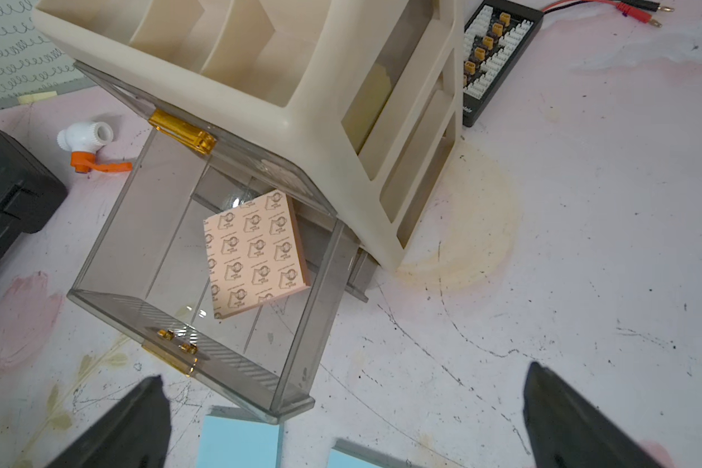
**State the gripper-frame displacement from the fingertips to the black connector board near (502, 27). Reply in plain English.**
17.1 centimeters right, 4.6 centimeters up and 37.6 centimeters forward.

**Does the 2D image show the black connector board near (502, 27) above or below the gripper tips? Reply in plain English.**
The black connector board near (502, 27) appears above the gripper tips in the 2D image.

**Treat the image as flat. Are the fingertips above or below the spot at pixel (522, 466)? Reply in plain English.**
In the image, the fingertips are above the spot at pixel (522, 466).

